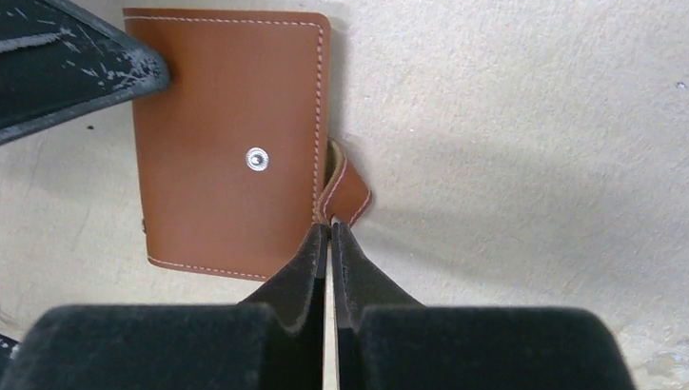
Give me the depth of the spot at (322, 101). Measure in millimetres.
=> About 144 millimetres from the camera.
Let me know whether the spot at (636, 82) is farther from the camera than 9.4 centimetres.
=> yep
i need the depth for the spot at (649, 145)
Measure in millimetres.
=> Roughly 140 millimetres from the viewpoint.
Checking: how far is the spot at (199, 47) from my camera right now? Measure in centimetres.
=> 15 centimetres, roughly.
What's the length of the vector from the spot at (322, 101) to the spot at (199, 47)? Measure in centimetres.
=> About 5 centimetres.
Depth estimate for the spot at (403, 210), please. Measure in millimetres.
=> 165 millimetres or so.
